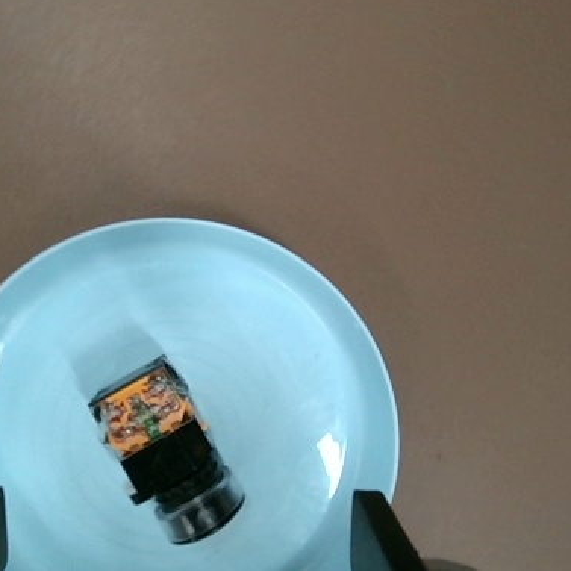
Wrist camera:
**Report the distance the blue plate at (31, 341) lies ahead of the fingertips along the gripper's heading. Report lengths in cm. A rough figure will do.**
Roughly 8 cm.

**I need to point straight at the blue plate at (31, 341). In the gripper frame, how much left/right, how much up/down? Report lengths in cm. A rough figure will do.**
Left 6 cm, up 4 cm.

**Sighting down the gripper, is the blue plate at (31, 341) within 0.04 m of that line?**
No.

